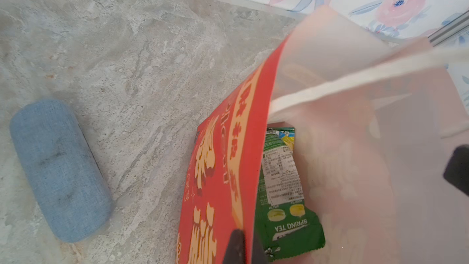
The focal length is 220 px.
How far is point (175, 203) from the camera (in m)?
0.307
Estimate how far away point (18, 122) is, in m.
0.252
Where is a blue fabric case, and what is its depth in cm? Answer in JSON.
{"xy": [58, 167], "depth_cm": 24.4}
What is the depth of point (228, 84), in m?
0.407
